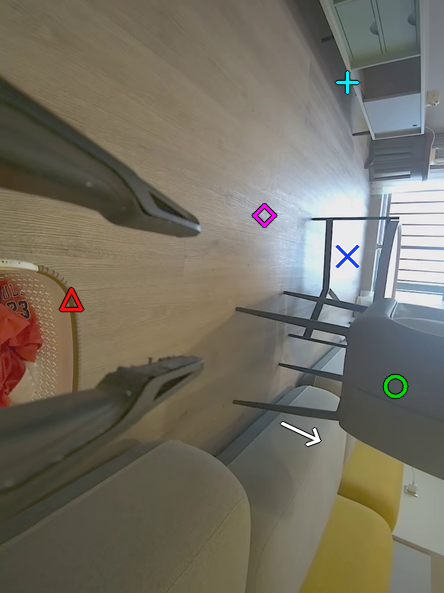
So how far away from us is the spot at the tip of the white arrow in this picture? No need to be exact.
around 1.2 meters
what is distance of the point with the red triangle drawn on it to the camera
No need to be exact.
around 0.4 meters
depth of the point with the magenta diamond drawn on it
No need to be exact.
around 1.3 meters
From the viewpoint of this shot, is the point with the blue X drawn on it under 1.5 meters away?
no
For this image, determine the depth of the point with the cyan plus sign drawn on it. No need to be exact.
around 2.1 meters
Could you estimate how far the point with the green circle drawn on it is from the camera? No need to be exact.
around 0.9 meters
